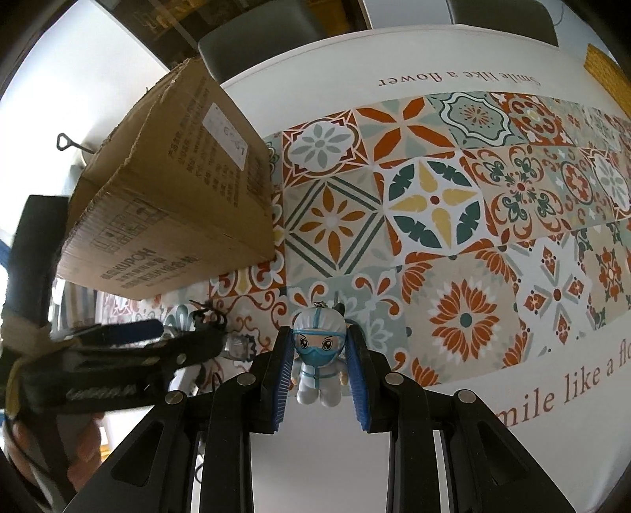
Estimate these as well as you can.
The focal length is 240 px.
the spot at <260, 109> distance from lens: 302 millimeters
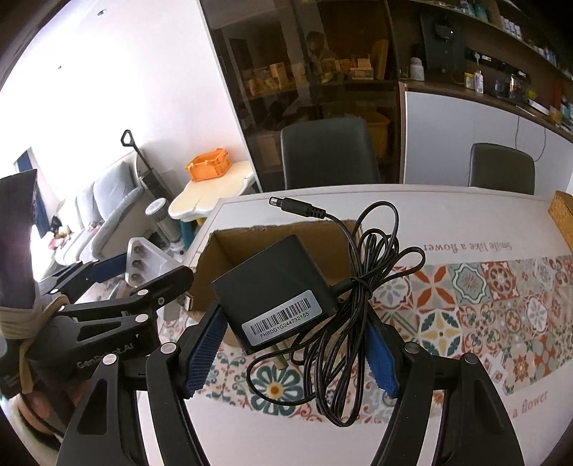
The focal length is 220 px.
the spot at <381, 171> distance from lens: 1188 millimeters
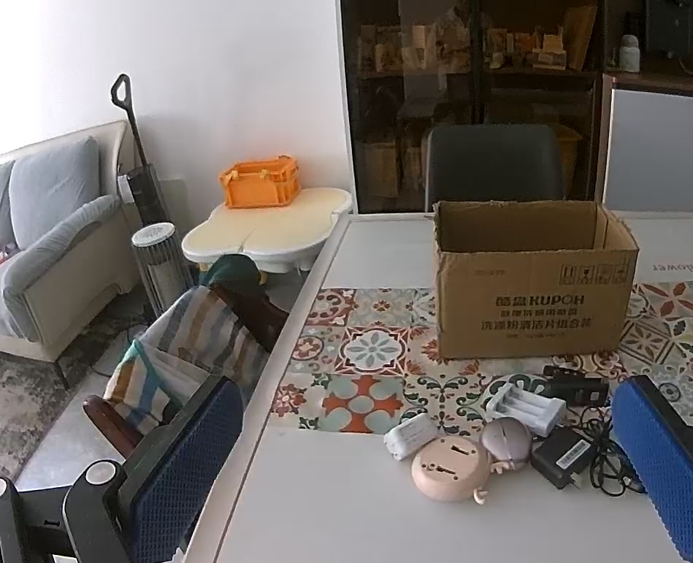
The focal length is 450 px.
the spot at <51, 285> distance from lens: 1548 millimeters
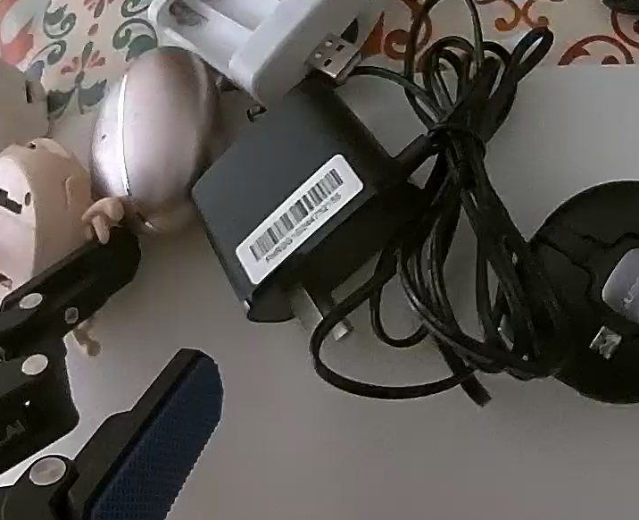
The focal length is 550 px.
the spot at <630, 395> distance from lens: 109 millimeters
